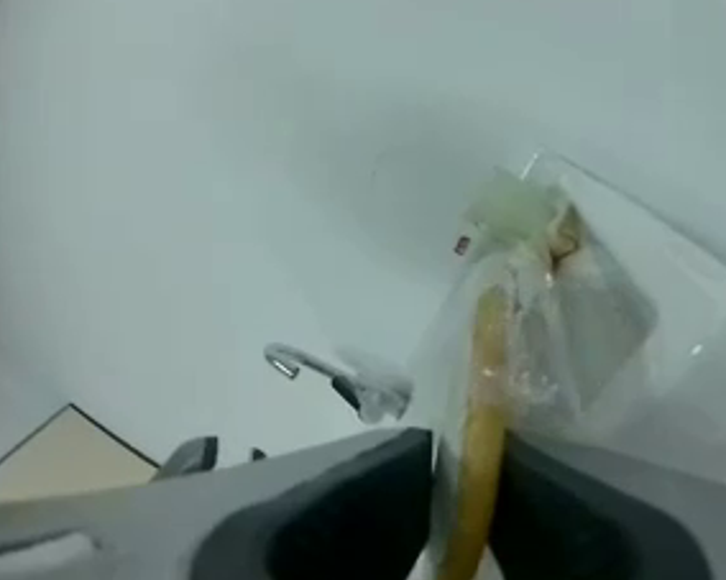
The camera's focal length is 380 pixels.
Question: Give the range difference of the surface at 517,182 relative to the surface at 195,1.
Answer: -163 mm

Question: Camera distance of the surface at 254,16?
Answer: 555 mm

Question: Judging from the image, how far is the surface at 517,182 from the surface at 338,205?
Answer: 313 mm

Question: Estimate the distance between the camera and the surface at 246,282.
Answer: 777 mm

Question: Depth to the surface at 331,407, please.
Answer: 844 mm

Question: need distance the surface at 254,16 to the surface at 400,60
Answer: 267 mm

